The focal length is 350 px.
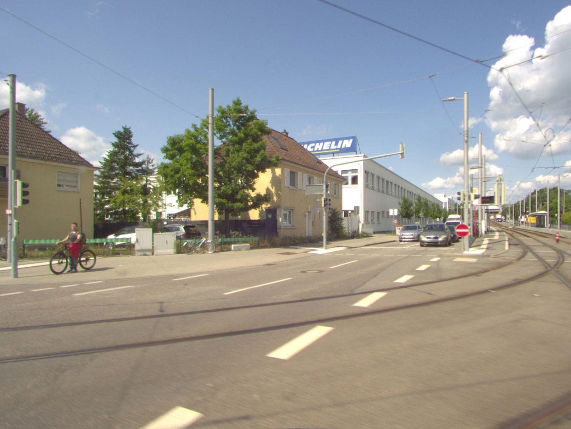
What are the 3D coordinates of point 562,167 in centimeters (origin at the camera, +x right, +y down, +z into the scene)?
(2162, -352, 2660)

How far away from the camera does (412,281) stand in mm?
9123

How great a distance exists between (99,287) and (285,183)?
18220 millimetres

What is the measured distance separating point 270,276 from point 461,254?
1105 cm

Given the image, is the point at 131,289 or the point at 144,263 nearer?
the point at 131,289

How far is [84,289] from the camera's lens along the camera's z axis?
30.2 feet

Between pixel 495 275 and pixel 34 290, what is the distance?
1258cm

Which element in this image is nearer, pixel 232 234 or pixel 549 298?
pixel 549 298

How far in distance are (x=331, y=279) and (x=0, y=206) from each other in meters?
25.1

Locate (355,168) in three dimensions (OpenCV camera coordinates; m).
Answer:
(9.29, -5.88, 46.10)

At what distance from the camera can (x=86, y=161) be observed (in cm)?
2980

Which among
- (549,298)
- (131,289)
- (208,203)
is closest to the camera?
(549,298)

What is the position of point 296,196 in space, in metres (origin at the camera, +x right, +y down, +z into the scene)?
(0.90, -1.38, 27.97)

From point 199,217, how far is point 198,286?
21.2 m

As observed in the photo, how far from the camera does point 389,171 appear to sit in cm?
5827

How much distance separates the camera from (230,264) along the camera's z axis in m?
14.9

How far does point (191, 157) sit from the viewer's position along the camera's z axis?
21.1 m

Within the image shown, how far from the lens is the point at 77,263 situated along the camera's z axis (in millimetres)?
13156

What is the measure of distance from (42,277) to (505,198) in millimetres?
25121

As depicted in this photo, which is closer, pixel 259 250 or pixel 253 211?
pixel 259 250

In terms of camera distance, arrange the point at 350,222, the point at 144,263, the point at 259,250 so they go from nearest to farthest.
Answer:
the point at 144,263 → the point at 259,250 → the point at 350,222

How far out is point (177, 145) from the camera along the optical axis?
75.9 feet

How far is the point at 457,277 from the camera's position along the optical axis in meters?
9.78
